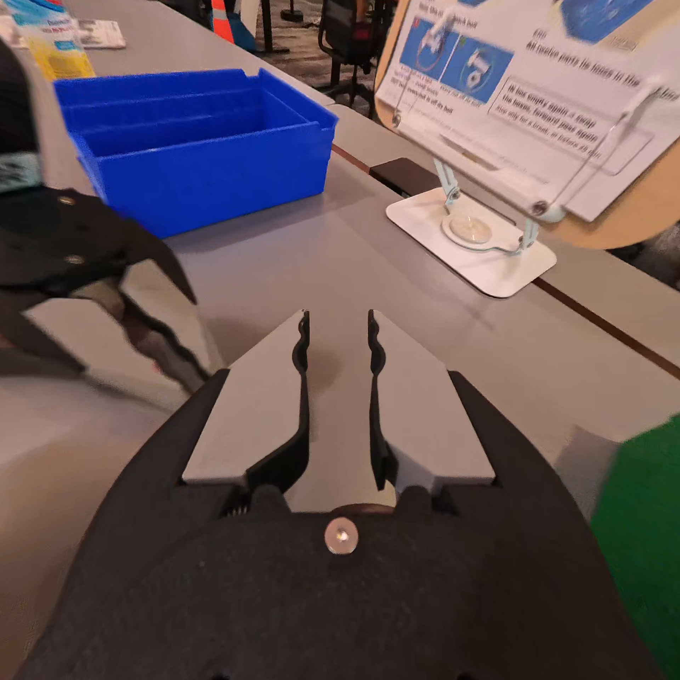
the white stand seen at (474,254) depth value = 40.2 cm
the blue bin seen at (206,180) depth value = 33.0 cm
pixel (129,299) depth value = 16.5 cm
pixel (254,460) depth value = 6.6 cm
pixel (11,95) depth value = 11.0 cm
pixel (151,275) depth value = 17.4 cm
